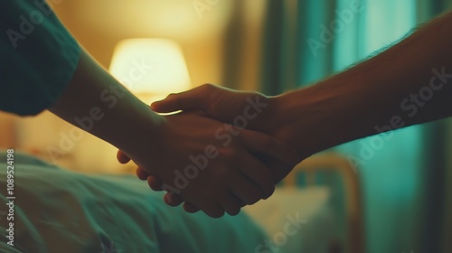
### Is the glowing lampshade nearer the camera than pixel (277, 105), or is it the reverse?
pixel (277, 105)

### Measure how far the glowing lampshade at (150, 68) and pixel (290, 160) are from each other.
160 centimetres

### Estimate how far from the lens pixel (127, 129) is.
166 centimetres

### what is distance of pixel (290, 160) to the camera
185 centimetres

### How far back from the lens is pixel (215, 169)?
186 centimetres

